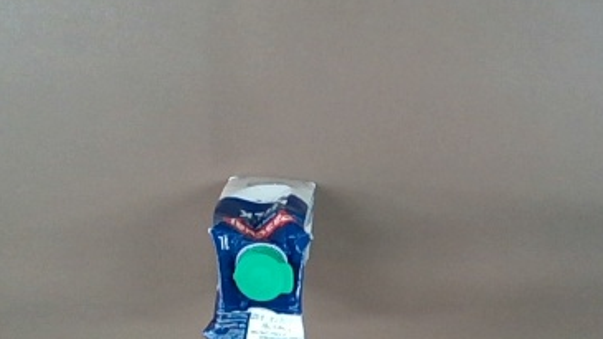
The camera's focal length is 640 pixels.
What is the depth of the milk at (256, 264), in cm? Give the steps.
Physical span ≈ 5.2 cm
Endpoints: (218, 262), (305, 268)
Span in the image = √((305 - 218)² + (268 - 262)²) = 87 px
Distance = focal length × physical span / span in the image = 640 × 5.2 / 87 = 38.3 cm
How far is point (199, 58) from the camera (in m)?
0.535
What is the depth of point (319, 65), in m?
0.539
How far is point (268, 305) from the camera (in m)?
0.382
